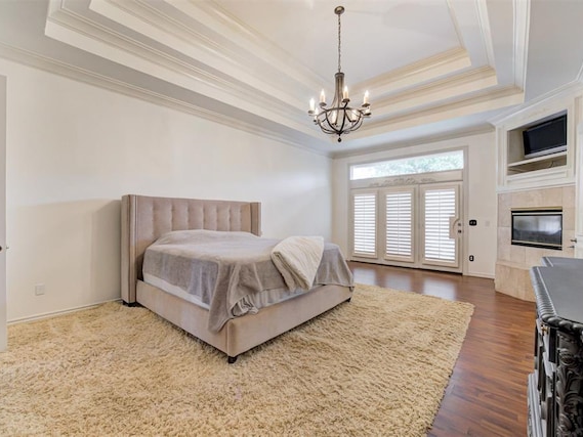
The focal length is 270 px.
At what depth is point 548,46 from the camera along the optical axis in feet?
8.39

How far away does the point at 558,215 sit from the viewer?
358 centimetres

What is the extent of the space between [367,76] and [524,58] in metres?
1.79

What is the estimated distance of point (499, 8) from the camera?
234cm

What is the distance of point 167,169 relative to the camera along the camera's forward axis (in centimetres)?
367

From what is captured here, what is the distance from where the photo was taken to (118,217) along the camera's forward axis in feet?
10.6

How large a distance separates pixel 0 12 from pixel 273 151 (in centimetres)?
375

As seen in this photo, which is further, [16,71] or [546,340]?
[16,71]

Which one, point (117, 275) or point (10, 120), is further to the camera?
point (117, 275)

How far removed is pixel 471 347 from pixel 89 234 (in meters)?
4.02

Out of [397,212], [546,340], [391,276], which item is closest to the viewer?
[546,340]

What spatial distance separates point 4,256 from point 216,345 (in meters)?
1.81

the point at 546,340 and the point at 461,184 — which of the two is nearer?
the point at 546,340

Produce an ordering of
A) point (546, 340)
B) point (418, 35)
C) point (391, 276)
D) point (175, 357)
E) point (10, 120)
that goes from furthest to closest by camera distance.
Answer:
point (391, 276) > point (418, 35) > point (10, 120) > point (175, 357) > point (546, 340)

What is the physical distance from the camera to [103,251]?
3117 millimetres

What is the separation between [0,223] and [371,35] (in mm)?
3987

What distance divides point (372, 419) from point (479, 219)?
15.4 ft

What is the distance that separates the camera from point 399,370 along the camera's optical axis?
193 centimetres

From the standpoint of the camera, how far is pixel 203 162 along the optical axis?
4.10 metres

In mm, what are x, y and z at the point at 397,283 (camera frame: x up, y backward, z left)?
(-1065, -4404, -1706)

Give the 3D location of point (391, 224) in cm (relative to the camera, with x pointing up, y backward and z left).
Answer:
(-14, -600, -221)

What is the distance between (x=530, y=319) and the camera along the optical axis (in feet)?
9.71

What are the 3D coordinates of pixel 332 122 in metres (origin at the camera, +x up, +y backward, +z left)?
(1.06, -2.97, -0.45)
